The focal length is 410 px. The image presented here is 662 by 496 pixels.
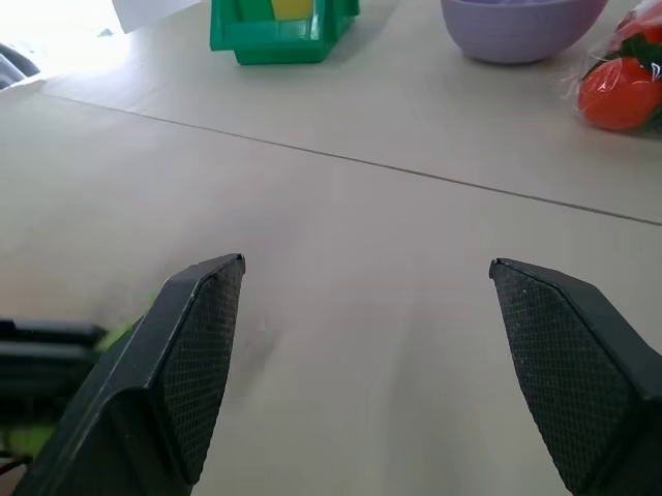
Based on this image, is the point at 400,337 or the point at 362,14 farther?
the point at 362,14

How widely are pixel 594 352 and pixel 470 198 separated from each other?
17.9cm

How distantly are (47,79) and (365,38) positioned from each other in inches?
17.27

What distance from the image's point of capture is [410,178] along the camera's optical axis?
25.6 centimetres

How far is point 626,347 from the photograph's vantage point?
6.1 cm

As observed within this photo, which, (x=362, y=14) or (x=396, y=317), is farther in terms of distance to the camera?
(x=362, y=14)

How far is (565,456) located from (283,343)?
4.96 inches

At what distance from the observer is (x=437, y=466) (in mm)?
125

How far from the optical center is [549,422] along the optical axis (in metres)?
0.07

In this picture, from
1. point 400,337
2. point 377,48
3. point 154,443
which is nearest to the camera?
point 154,443

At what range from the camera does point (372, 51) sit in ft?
1.42

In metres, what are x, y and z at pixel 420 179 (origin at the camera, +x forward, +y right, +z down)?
(0.254, 0.058, -0.042)

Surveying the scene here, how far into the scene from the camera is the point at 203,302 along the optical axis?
0.239 ft

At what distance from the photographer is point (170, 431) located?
60 millimetres

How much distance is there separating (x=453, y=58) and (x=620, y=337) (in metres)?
0.38

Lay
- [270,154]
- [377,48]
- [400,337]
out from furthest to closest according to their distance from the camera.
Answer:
[377,48], [270,154], [400,337]

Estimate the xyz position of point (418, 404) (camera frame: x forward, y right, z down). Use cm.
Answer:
(14.7, 3.3, 5.7)

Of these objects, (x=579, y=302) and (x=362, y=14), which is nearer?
(x=579, y=302)

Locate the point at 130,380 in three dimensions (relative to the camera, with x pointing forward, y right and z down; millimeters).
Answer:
(56, -27, 18)

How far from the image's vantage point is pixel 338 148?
0.30m

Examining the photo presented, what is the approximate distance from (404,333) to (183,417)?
12.3cm

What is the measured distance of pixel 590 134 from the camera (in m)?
0.26
